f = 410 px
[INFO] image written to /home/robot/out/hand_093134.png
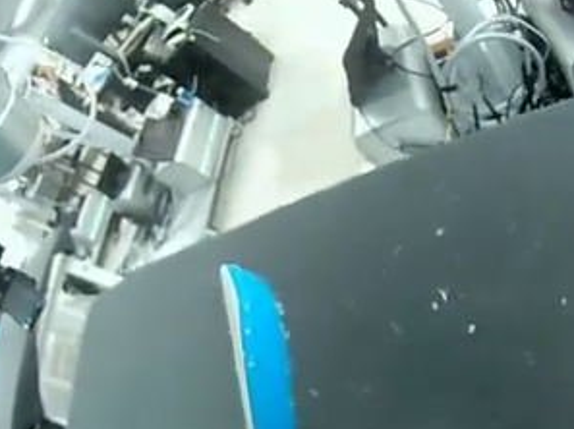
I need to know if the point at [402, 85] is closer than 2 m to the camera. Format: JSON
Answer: {"answer": true}
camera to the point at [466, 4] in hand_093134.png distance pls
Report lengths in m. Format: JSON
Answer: {"answer_m": 0.787}
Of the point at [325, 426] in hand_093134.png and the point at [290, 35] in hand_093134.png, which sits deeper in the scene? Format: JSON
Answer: {"answer": "point at [290, 35] in hand_093134.png"}
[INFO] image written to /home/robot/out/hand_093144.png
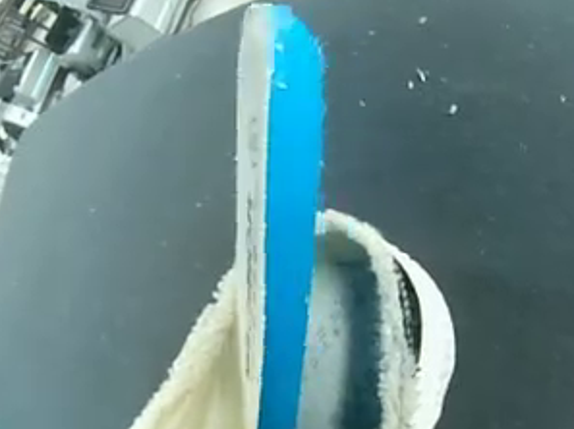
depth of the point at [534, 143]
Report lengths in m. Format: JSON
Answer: {"answer_m": 0.139}
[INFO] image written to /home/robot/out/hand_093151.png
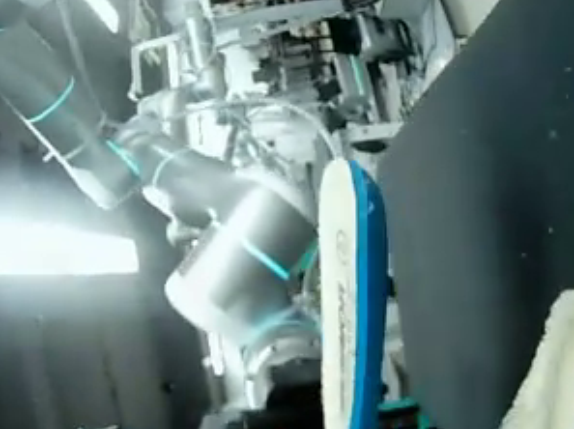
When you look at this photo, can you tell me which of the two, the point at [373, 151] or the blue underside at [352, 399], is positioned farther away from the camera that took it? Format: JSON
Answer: {"answer": "point at [373, 151]"}
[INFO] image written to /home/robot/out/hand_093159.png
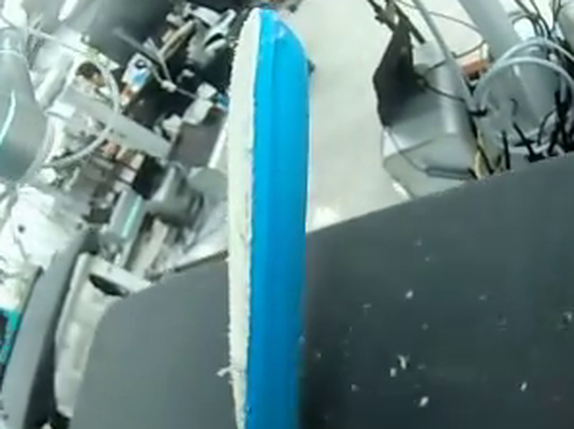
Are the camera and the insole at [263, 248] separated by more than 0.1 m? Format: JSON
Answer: {"answer": false}
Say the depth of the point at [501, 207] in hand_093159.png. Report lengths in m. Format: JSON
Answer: {"answer_m": 0.193}
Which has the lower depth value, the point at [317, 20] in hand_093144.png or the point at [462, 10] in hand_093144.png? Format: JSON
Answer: {"answer": "point at [462, 10] in hand_093144.png"}
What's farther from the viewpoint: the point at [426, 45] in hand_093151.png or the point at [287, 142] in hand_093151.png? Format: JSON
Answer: {"answer": "point at [287, 142] in hand_093151.png"}
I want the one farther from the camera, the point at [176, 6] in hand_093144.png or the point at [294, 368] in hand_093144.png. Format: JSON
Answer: {"answer": "point at [176, 6] in hand_093144.png"}
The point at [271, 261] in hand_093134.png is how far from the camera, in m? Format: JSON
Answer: {"answer_m": 0.312}
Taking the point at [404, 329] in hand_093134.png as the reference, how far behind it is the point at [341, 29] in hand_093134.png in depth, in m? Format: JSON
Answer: {"answer_m": 1.769}
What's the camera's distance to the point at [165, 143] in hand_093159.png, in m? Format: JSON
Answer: {"answer_m": 2.137}
